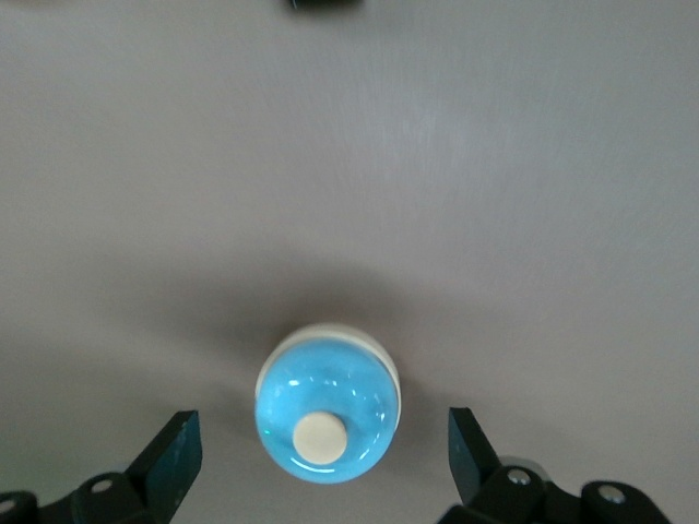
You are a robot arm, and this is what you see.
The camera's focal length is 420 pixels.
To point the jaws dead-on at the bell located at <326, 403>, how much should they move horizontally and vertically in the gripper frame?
Right by 0.1 cm and up by 1.1 cm
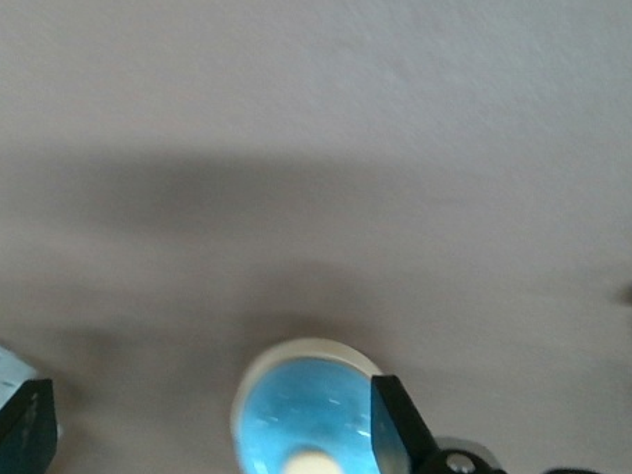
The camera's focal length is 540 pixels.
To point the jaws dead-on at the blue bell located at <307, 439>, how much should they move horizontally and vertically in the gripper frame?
Right by 3.1 cm and down by 2.7 cm
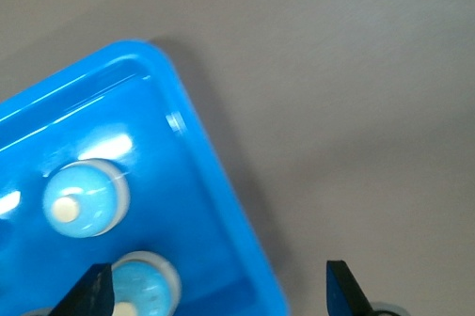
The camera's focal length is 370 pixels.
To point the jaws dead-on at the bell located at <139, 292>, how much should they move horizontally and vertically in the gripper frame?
Left by 6.7 cm and down by 7.3 cm
